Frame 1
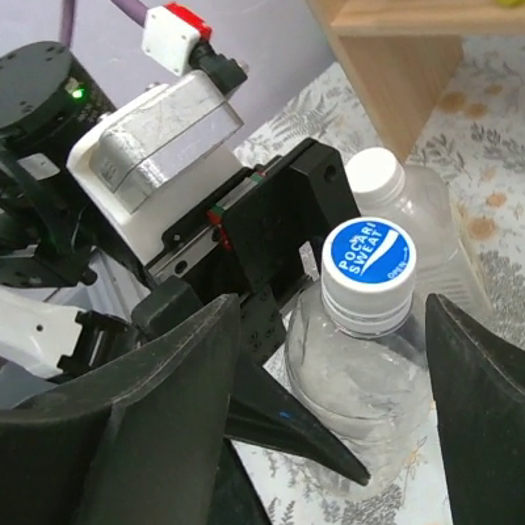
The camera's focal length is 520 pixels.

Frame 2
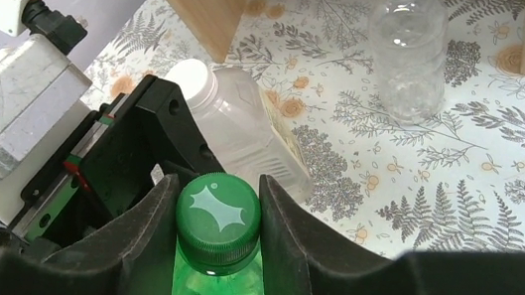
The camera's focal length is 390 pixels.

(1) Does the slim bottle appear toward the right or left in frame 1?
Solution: right
